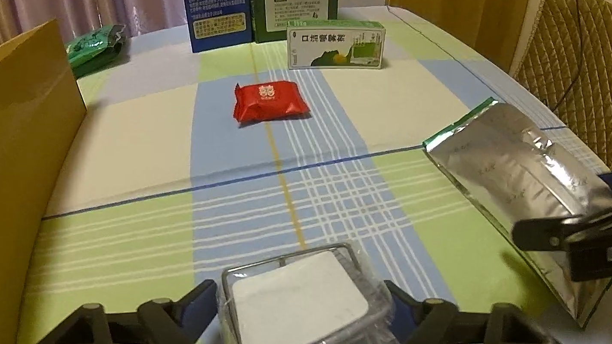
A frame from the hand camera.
**Compare the true physical dimensions of the little red packet and the white-green carton located at (x=324, y=44). Which is smaller?**
little red packet

**To reach the crinkled silver foil pouch, which way would the white-green carton located at (x=324, y=44) need to slide across the image, right or left?**
right

**When the white-green carton located at (x=324, y=44) is the comparison point, does the crinkled silver foil pouch sit farther from the camera or closer to it?**
closer

**Hey, how would you shift the little red packet located at (x=270, y=100) so it ends up where the white-green carton located at (x=324, y=44) is? Use the camera's left/right, up/down and forward/back. I need it in cm. Positive means right and up and forward.**
(5.3, 8.7, 5.6)

**Relative to the crinkled silver foil pouch, is the little red packet up or down in the image?**
up

